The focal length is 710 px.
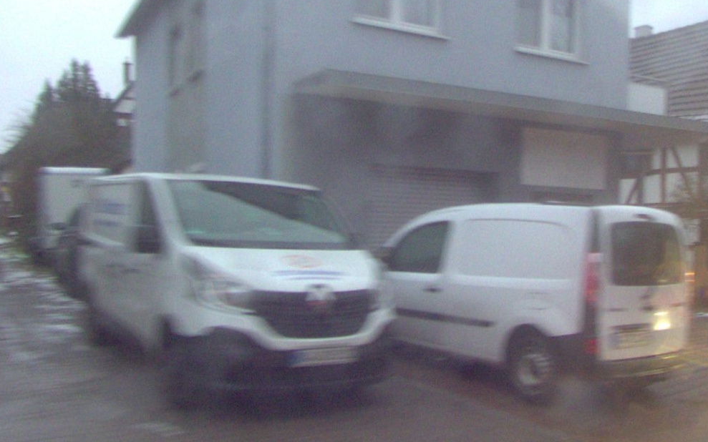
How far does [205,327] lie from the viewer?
5269 millimetres

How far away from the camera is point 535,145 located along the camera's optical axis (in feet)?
38.1

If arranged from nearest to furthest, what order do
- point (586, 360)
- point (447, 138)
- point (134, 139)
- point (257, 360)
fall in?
point (257, 360)
point (586, 360)
point (447, 138)
point (134, 139)

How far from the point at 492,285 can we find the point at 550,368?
37.8 inches

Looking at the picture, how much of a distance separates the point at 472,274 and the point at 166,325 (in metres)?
2.93

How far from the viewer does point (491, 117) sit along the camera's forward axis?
11.2m

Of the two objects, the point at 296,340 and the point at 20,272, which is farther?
the point at 20,272

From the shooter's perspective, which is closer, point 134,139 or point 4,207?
point 134,139

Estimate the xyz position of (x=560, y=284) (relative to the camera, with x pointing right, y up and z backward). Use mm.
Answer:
(1795, -529, -6096)

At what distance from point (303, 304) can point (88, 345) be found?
3.84 metres

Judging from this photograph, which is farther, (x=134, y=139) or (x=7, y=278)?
(x=134, y=139)

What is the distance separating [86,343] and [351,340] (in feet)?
13.5

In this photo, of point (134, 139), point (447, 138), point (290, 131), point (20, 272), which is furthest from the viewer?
point (134, 139)

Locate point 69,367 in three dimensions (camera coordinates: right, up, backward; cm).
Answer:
(-284, -141, -712)

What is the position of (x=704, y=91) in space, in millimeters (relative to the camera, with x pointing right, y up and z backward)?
(10729, 3818, -21733)

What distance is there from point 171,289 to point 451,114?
20.4 ft

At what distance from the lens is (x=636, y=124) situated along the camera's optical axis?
1209cm

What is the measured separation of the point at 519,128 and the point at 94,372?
747 centimetres

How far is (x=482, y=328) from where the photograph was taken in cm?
681

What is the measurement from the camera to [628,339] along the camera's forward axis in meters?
5.96

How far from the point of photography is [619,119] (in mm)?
11760

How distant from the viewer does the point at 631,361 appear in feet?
19.7

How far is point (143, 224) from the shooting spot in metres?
6.50
